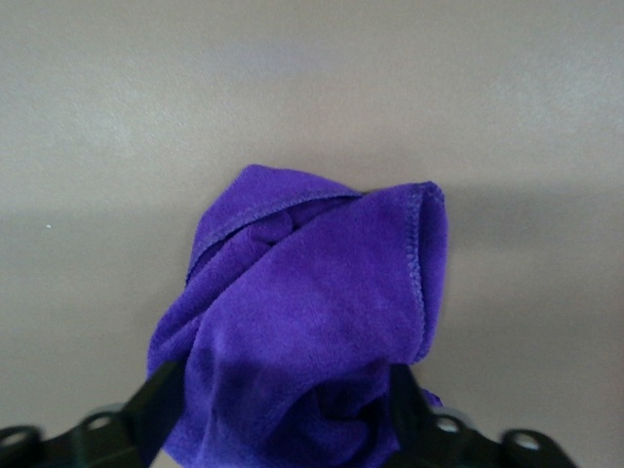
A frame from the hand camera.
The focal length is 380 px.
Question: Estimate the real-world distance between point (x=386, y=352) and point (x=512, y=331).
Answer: 7.8 cm

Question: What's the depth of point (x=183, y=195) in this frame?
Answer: 18.4 cm

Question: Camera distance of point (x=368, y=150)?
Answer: 17.8 cm

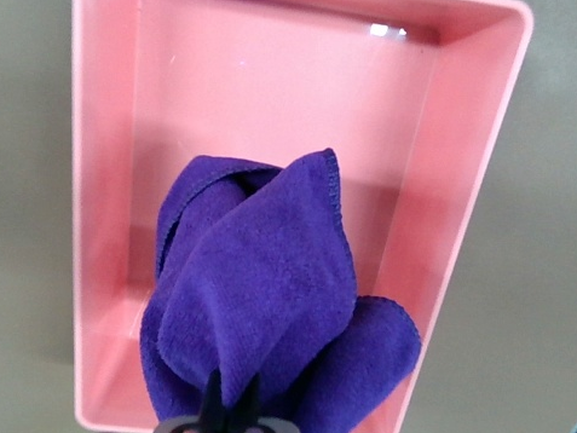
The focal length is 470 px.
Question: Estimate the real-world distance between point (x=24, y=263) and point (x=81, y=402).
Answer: 14.1 cm

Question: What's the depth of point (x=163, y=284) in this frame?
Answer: 20.6 cm

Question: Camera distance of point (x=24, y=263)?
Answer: 39.0 cm

